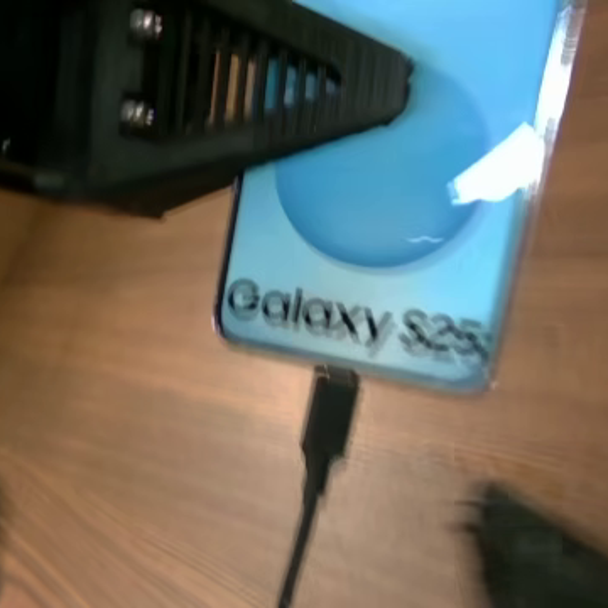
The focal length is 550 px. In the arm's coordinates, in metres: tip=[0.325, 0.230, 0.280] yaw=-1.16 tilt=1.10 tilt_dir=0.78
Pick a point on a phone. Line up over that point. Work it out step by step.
Phone: pixel (379, 222)
Where the gripper would land: (541, 596)
Offset right in the picture ≈ 0.026 m, after correcting for the viewing angle (in raw pixels, the point is left of the landing spot)
Offset up in the picture ≈ 0.068 m
Picture right, in the arm's axes = (cos(yaw), sin(yaw)) = (cos(-1.16), sin(-1.16)) = (0.399, -0.917)
Picture up, in the arm's axes = (-sin(yaw), cos(yaw)) = (0.917, 0.399)
Move = offset right × picture right + offset up × picture up = 0.026 × (0.399, -0.917) + 0.068 × (0.917, 0.399) = (0.073, 0.003) m
Goal = tip + move = (0.325, 0.230) + (0.073, 0.003) = (0.398, 0.233) m
Distance to move = √(0.073² + 0.003²) = 0.073 m
Lined up to begin with (within 0.02 m)? 0.073 ≥ 0.02, so no
